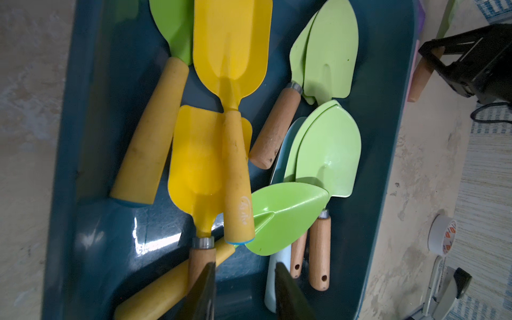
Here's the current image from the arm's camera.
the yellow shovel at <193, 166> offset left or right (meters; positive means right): -0.05
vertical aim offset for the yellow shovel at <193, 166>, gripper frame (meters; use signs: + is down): -0.01
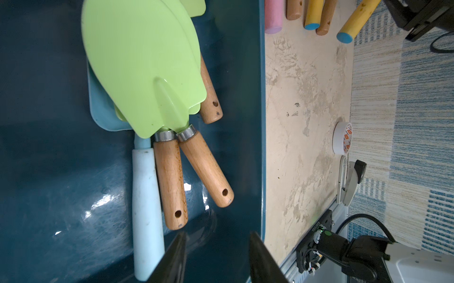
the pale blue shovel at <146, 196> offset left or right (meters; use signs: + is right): -0.06
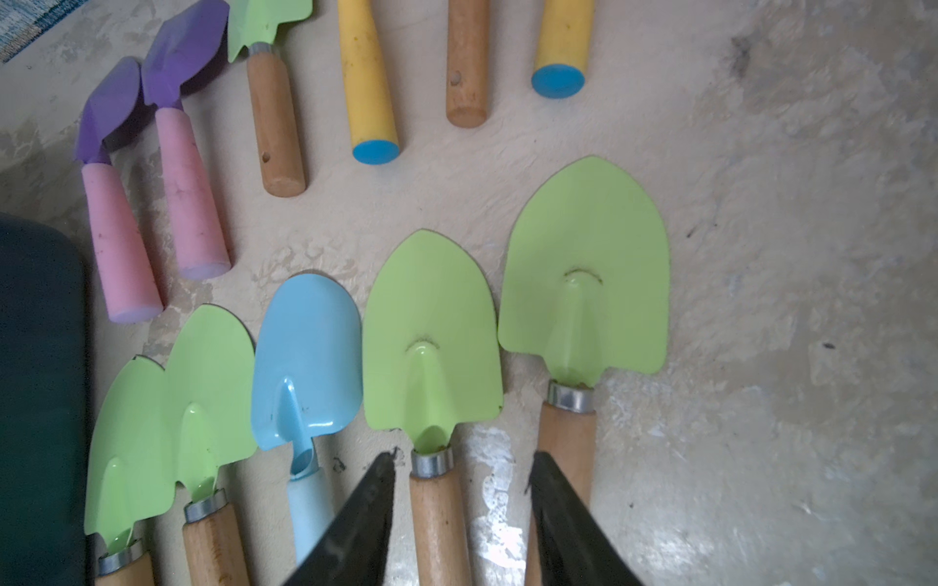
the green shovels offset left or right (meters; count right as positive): -0.02
